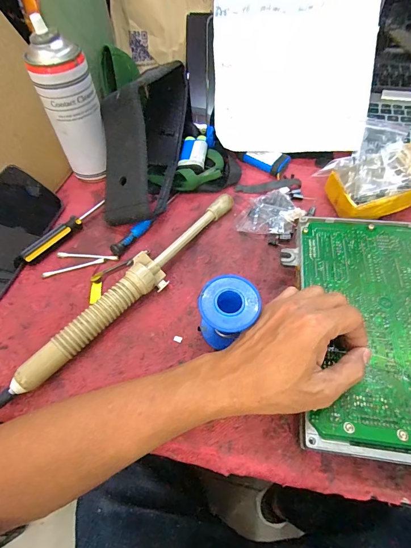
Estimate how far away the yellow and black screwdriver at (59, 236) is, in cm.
39.7
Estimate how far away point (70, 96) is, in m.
0.384
